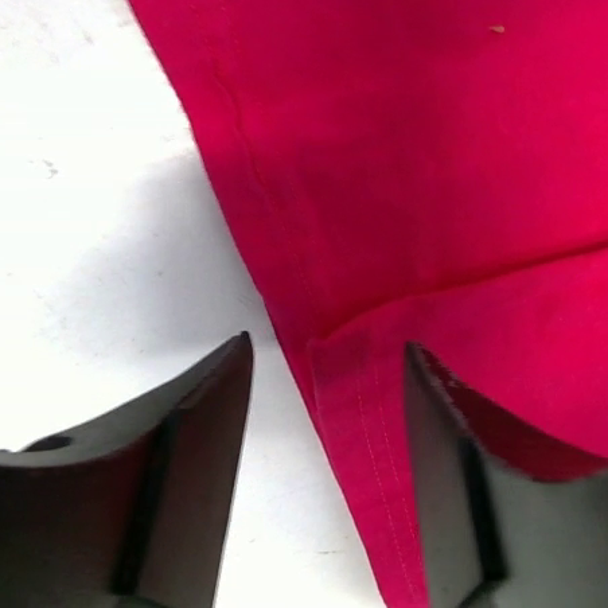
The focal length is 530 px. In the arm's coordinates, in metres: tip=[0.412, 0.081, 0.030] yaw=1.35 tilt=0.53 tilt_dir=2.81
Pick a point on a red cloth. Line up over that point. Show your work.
Red cloth: at (540, 198)
Spot straight below the gripper: (325, 324)
Gap right in the image ≈ 0.064 m
Gap up in the image ≈ 0.040 m
Image right, in the arm's axes = (cos(yaw), sin(yaw)) = (cos(1.35), sin(1.35)) = (0.219, 0.976)
Image up, in the arm's axes = (-sin(yaw), cos(yaw)) = (-0.976, 0.219)
Move = gap right × image right + gap up × image up = 0.064 × (0.219, 0.976) + 0.040 × (-0.976, 0.219) = (-0.025, 0.071) m
Goal = tip + move = (0.412, 0.081) + (-0.025, 0.071) = (0.387, 0.152) m
Distance to move = √((-0.025)² + 0.071²) = 0.075 m
Lined up already (within 0.02 m)? 0.075 ≥ 0.02, so no
